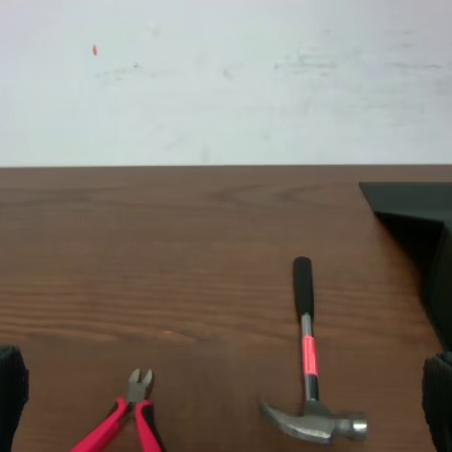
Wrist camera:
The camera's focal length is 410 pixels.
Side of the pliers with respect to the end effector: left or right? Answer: left
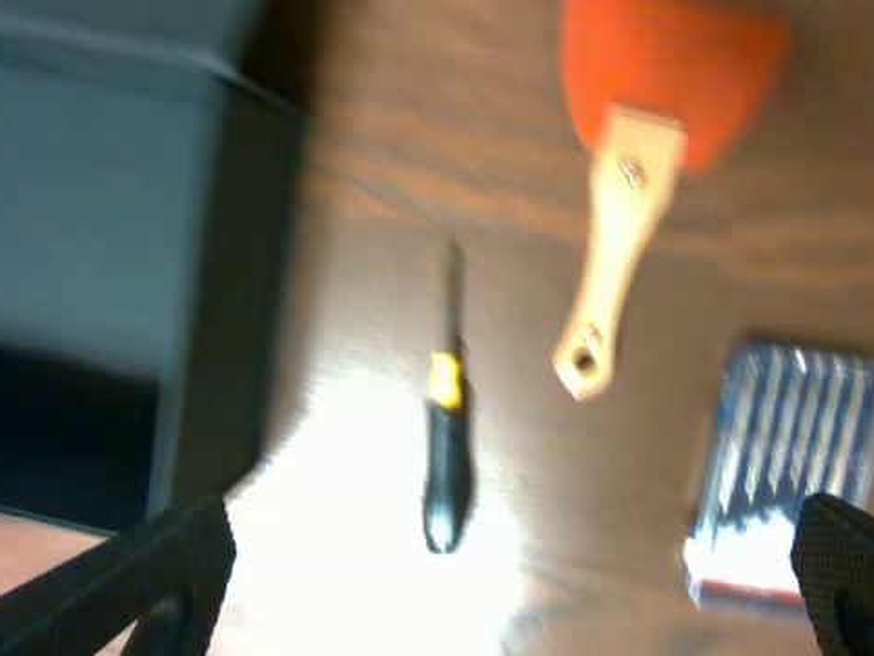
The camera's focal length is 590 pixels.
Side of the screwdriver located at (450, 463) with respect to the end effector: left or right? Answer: left
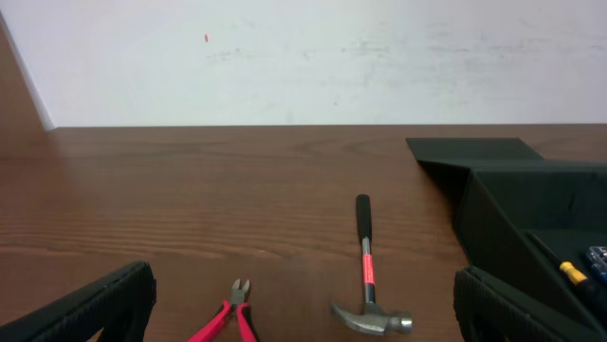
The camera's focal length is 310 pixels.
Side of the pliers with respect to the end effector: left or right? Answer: left
